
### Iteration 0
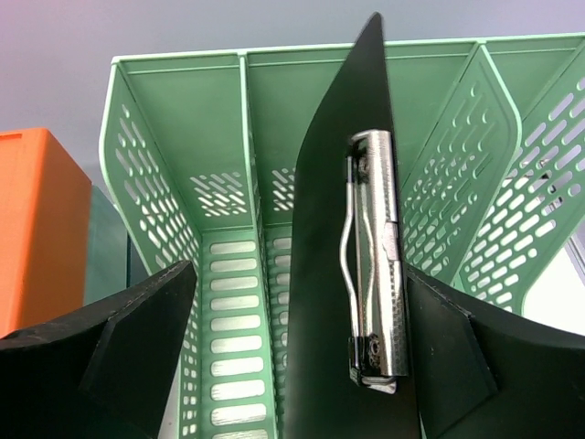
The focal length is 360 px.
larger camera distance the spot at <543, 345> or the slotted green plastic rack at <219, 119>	The slotted green plastic rack at <219, 119>
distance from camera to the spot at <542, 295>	44.3 centimeters
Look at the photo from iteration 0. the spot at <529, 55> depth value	25.5 centimeters
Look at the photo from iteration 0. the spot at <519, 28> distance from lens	33.6 centimeters

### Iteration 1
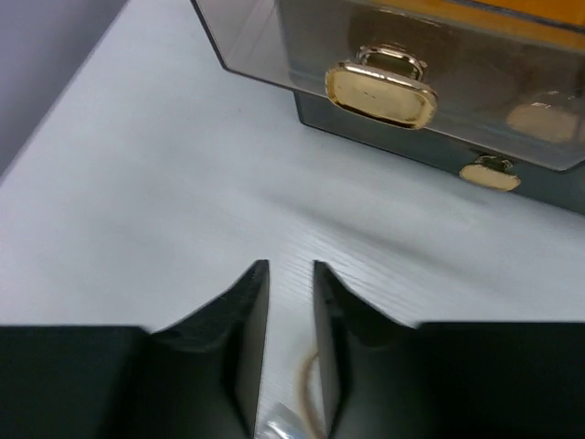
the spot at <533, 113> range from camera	20.0 centimeters
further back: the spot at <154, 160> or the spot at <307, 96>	The spot at <154, 160>
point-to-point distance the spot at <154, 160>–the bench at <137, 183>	2.7 centimeters
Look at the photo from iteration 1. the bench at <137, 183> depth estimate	35.0 centimeters
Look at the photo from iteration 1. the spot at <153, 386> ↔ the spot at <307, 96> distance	27.9 centimeters
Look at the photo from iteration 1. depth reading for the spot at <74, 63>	40.0 centimeters
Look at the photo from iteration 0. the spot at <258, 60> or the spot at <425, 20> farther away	The spot at <425, 20>
